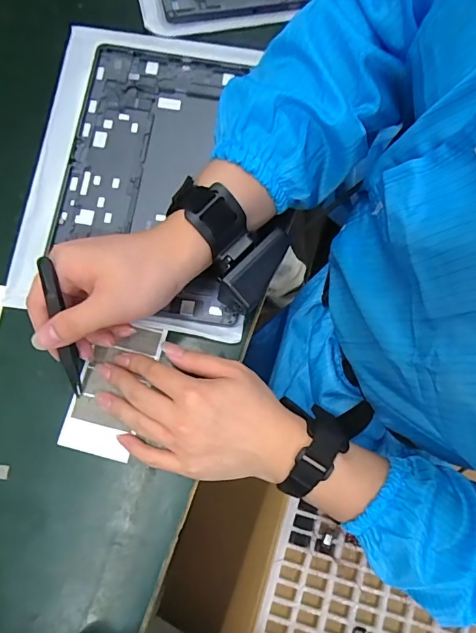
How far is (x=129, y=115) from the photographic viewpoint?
428mm

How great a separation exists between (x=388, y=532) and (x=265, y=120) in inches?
12.00

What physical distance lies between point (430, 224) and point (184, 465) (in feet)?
0.733

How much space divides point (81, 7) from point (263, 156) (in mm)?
300

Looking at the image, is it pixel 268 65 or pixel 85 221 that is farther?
pixel 85 221

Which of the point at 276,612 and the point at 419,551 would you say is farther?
the point at 276,612

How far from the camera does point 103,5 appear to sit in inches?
18.94

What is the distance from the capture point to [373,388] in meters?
0.367

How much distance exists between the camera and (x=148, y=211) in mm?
395

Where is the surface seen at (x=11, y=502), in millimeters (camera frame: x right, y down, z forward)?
(-174, 144, 315)

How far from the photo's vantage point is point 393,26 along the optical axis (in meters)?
0.307

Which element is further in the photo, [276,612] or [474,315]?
[276,612]

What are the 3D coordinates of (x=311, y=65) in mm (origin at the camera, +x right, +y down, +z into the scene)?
(51, -167, 318)

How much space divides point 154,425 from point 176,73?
33.6 centimetres

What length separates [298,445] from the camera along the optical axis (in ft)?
1.001

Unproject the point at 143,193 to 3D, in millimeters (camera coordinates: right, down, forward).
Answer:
(-84, -105, 401)

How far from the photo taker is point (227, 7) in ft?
1.529

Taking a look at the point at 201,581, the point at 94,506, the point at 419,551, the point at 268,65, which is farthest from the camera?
the point at 201,581

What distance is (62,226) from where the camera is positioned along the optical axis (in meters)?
0.385

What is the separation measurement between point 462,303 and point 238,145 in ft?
0.630

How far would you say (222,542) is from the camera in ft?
2.525

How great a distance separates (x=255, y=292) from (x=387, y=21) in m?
0.195

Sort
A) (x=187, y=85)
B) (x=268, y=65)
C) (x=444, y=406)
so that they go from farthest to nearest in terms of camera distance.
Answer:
(x=187, y=85), (x=268, y=65), (x=444, y=406)
